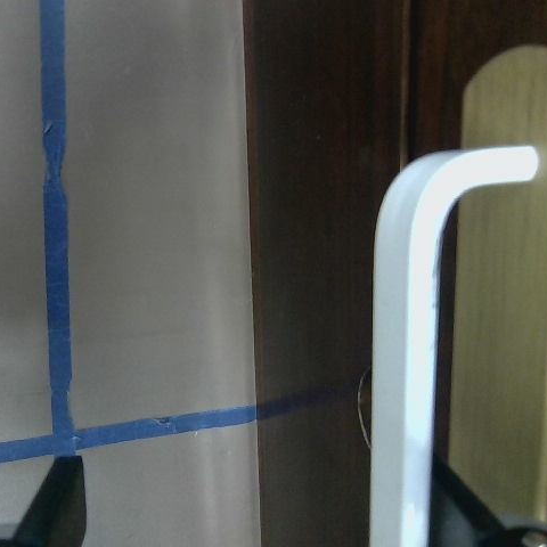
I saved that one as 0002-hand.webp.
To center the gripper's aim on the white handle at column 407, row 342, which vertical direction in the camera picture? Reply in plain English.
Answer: To face the white handle at column 407, row 342 head-on, the arm should shift in its camera frame up.
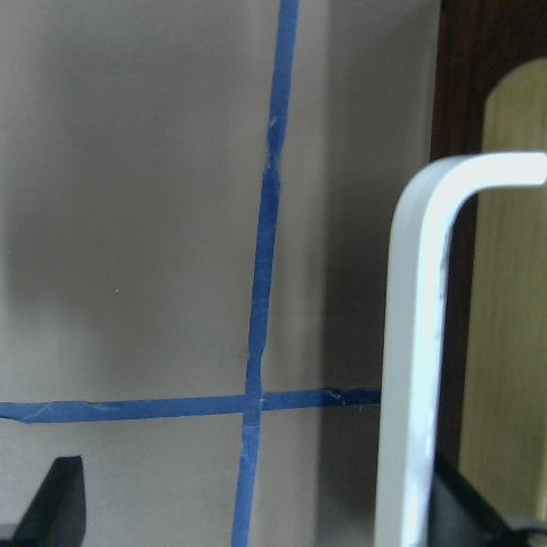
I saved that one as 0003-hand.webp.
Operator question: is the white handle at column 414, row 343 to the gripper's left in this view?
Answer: no
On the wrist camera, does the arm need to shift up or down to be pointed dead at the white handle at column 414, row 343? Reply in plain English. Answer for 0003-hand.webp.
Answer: To point straight at the white handle at column 414, row 343, the robot's hand shifts in its camera picture up.
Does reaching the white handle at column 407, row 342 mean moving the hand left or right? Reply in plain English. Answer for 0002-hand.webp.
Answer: Measured against the claw, the white handle at column 407, row 342 lies right.
